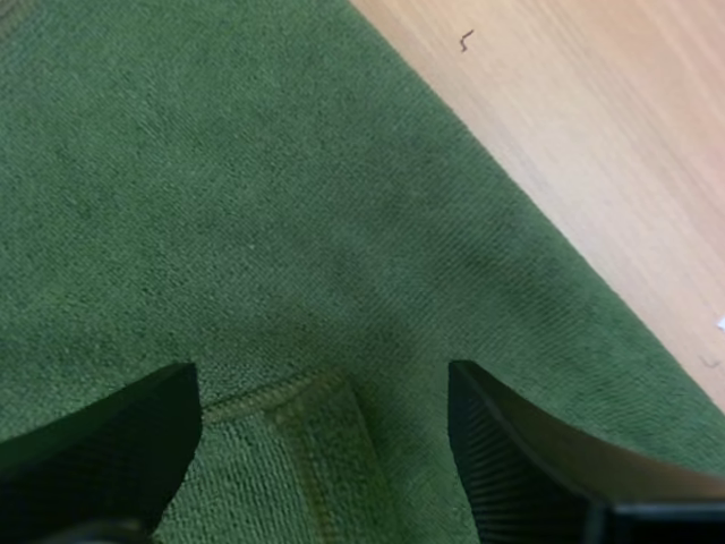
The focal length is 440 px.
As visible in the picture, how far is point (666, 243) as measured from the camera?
16.9cm

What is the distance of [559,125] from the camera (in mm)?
169

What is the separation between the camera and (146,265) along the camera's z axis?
0.482 feet

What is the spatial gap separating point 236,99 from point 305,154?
0.031 metres

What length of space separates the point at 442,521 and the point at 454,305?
0.073m

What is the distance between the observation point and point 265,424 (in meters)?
0.144

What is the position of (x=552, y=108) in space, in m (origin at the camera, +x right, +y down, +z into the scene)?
(0.071, -0.063, 0.169)

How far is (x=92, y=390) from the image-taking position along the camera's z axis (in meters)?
0.143

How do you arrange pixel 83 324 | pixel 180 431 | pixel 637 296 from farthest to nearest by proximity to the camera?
pixel 637 296, pixel 83 324, pixel 180 431

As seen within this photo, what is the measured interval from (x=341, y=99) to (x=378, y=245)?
5.4cm

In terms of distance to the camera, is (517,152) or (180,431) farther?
(517,152)

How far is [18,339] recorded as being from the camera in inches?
5.60

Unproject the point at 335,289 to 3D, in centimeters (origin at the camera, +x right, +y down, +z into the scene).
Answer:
(-1.2, 0.7, 15.2)

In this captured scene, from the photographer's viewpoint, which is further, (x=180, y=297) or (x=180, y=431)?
(x=180, y=297)

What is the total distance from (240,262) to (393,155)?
65mm

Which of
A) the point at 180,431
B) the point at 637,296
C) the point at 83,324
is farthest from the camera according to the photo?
the point at 637,296

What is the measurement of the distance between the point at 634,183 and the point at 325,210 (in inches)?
4.75

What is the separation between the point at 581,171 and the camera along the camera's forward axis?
0.553 ft

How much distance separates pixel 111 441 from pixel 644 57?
0.217 m

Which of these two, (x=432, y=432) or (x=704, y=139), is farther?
(x=704, y=139)

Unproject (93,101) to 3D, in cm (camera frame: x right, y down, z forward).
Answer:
(-9.5, -5.8, 14.9)

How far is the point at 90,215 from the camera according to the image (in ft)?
0.481

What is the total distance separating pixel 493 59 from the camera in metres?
0.169
